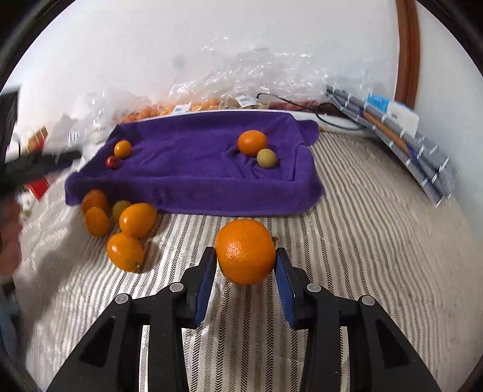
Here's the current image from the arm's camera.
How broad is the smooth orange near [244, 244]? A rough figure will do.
34 mm

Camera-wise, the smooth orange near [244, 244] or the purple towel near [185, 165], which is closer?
the smooth orange

